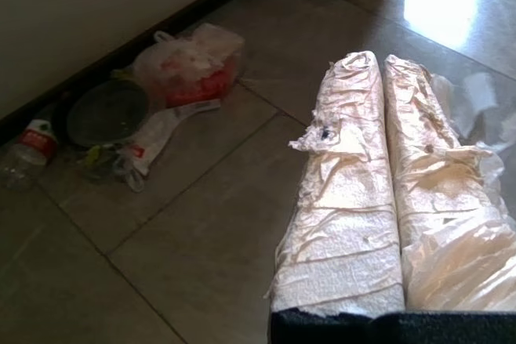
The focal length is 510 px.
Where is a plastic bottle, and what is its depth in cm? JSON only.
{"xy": [31, 153], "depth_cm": 90.9}
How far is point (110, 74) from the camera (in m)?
1.086
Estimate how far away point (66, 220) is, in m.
0.852
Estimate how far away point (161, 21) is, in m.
1.154
